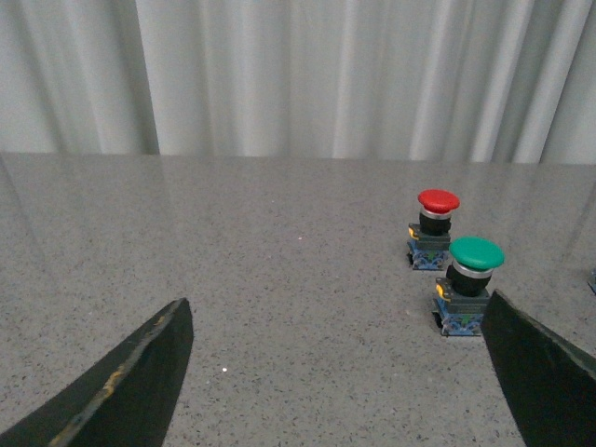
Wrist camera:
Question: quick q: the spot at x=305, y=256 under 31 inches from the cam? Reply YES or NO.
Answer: YES.

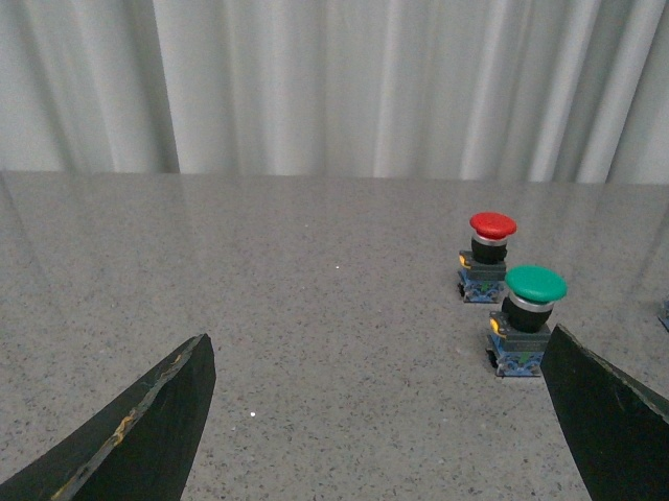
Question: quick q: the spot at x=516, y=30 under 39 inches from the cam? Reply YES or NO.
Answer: YES.

